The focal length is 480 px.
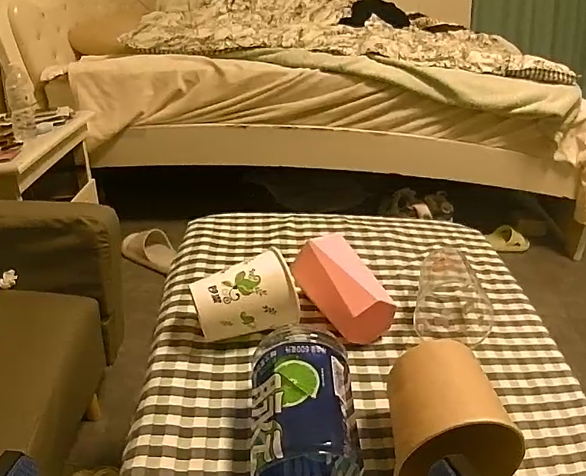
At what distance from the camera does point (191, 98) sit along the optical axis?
1.389 metres

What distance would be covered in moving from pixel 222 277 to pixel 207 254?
0.457 feet

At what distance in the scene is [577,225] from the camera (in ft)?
5.191

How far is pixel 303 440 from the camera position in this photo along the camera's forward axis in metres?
0.244

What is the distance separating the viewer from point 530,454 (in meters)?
0.305

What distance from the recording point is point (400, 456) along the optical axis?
24.9cm

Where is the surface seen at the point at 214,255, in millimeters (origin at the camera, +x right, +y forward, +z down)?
(-85, 512, 19)

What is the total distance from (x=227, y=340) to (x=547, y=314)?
125.8 centimetres

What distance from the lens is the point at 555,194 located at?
1500 millimetres

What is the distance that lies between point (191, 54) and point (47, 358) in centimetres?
109.8

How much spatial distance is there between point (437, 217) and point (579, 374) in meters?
0.743

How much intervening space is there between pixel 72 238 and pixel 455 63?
1.242 metres

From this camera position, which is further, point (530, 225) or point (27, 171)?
point (530, 225)

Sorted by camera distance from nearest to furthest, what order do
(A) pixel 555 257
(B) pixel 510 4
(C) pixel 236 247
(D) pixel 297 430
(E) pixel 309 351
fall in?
1. (D) pixel 297 430
2. (E) pixel 309 351
3. (C) pixel 236 247
4. (A) pixel 555 257
5. (B) pixel 510 4

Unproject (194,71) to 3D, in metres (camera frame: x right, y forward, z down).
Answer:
(-0.282, 1.364, -0.515)

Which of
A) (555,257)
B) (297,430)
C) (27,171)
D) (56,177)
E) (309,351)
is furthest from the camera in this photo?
(555,257)

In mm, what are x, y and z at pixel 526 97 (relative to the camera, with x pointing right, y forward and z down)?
(747, 1344, -474)

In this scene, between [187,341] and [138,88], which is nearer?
[187,341]

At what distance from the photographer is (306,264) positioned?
0.431m

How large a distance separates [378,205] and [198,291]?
1.441 metres

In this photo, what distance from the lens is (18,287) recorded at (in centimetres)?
78.2

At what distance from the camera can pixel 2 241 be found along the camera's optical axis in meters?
0.751

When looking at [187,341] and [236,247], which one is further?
[236,247]
